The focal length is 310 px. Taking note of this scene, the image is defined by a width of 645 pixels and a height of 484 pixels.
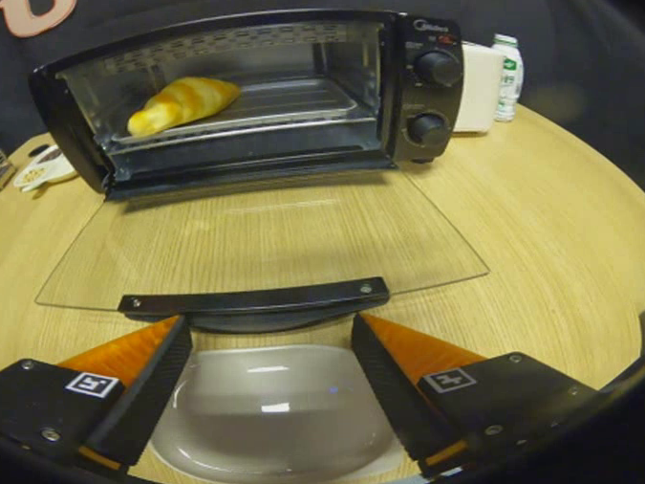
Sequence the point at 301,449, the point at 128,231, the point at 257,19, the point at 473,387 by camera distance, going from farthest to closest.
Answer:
the point at 128,231
the point at 257,19
the point at 301,449
the point at 473,387

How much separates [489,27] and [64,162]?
1.189 m

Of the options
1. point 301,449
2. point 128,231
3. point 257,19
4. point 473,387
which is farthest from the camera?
point 128,231

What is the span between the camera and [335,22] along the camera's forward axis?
0.187 m

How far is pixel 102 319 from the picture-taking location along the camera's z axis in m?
0.186

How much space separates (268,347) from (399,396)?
9.8 centimetres

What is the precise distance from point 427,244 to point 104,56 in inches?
12.37

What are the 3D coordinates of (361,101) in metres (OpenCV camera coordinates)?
(0.045, -0.159, 0.286)

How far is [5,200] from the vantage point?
0.315m

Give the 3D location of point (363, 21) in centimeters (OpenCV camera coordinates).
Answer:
(4.3, -19.6, 18.8)

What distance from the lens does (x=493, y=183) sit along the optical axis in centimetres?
31.9

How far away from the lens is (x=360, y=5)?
58.9cm

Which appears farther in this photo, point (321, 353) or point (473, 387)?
point (321, 353)

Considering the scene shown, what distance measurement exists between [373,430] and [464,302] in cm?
12.1

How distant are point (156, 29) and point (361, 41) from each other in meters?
0.178

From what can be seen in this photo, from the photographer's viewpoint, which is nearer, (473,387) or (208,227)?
(473,387)

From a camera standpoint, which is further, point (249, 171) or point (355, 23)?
point (249, 171)

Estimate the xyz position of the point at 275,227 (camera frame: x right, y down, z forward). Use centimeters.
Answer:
(-3.9, -1.4, 26.3)

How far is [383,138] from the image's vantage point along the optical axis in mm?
272

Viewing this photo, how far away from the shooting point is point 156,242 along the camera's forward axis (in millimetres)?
247

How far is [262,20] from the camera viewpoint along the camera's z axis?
0.563 feet

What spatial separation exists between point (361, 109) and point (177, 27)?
0.186m

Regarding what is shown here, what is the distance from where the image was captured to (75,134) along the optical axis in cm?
20.1
